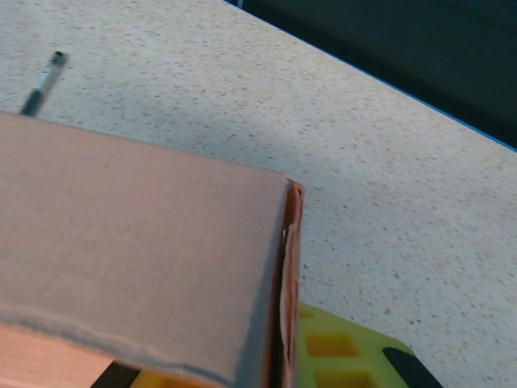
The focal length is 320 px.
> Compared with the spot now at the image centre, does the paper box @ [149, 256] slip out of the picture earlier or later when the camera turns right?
earlier
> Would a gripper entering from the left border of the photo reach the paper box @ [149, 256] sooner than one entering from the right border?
yes
